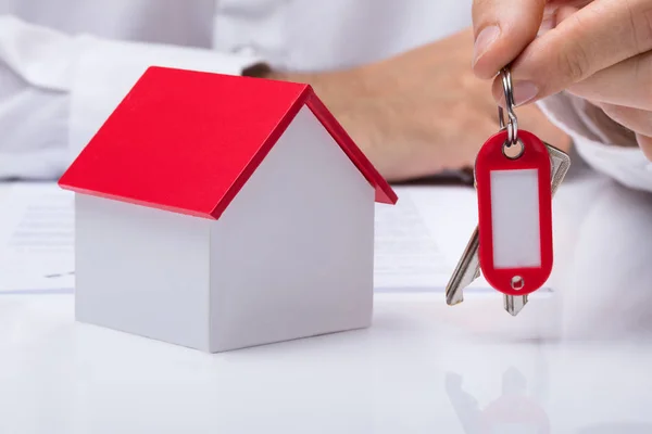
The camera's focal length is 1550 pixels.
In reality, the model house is 100 mm wide.
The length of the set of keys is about 73 mm.
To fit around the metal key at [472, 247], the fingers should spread 26 mm.
